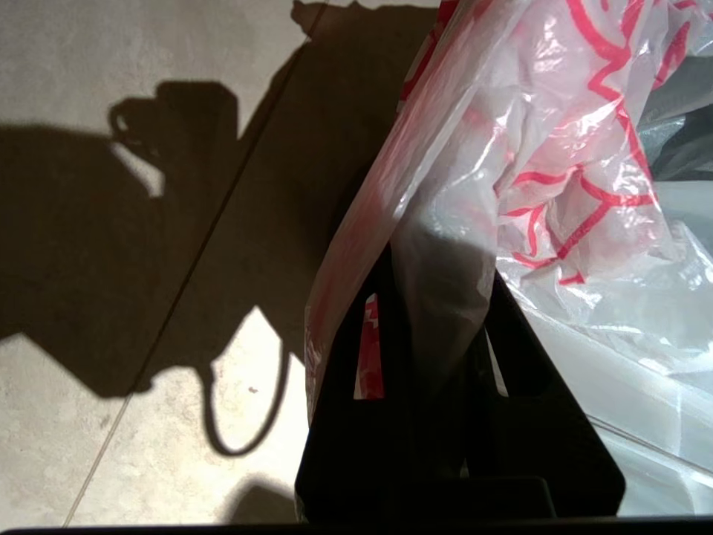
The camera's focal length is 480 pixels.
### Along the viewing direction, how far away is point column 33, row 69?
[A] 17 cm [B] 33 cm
B

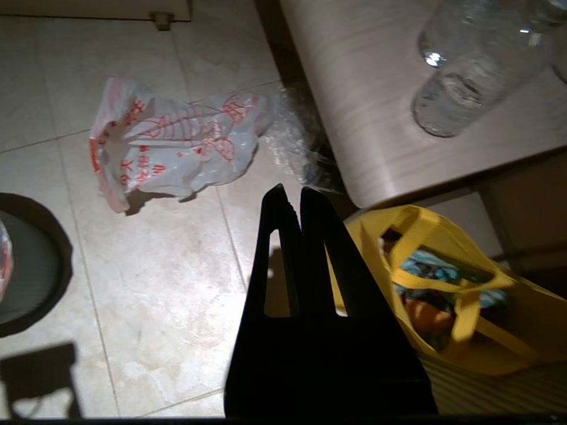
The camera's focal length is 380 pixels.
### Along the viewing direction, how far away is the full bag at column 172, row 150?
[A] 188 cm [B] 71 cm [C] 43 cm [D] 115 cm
B

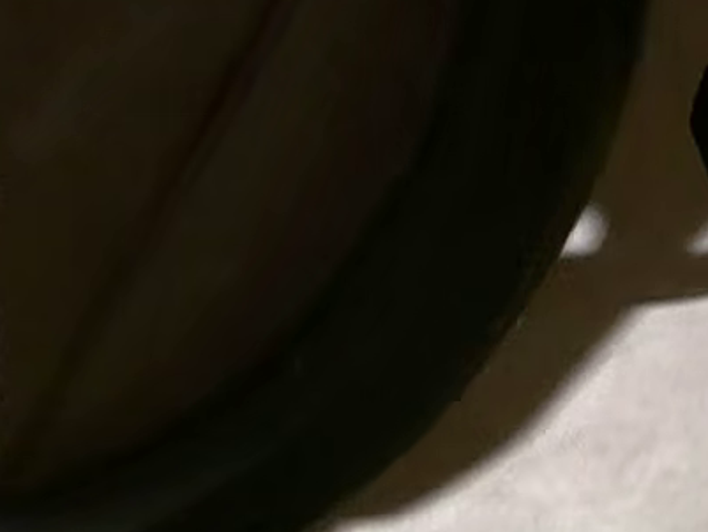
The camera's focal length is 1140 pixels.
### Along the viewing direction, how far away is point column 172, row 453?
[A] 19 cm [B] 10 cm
A

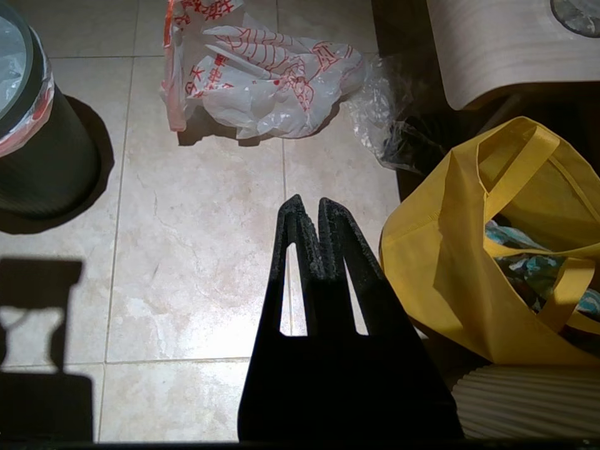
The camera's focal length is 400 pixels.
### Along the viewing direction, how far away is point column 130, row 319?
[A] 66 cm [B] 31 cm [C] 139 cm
A

